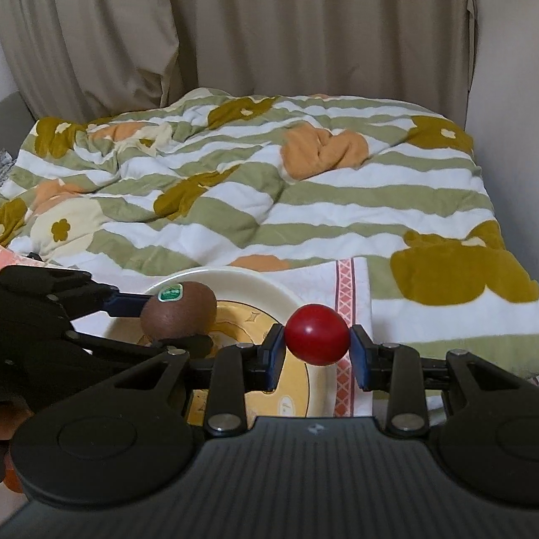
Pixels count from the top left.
Operator: For someone opposite the camera, to bring the brown kiwi closer to the small red fruit near (317, 333), should I say move it to your right or left?
Robot: left
Operator: Someone behind the camera has a finger on the small red fruit near (317, 333). Should I tell them to slide it right or left to reach the brown kiwi?
Robot: left
Operator: Would it be a mistake to say the small red fruit near (317, 333) is farther from the camera than the brown kiwi?
Robot: yes
